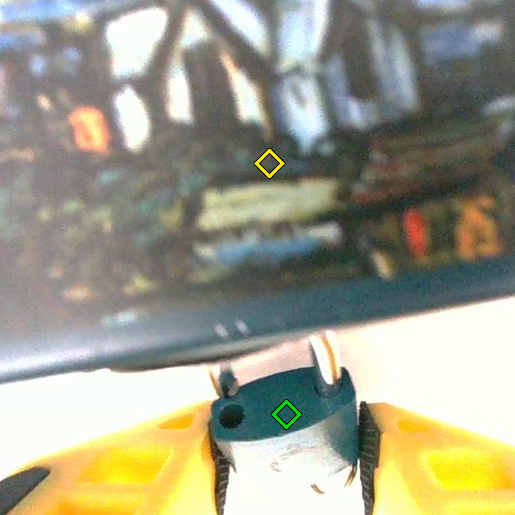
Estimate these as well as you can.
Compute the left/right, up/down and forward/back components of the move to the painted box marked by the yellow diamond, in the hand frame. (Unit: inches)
left by 0.1, up by 2.6 and back by 1.7
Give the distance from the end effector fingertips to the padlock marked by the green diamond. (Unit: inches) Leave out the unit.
0.9
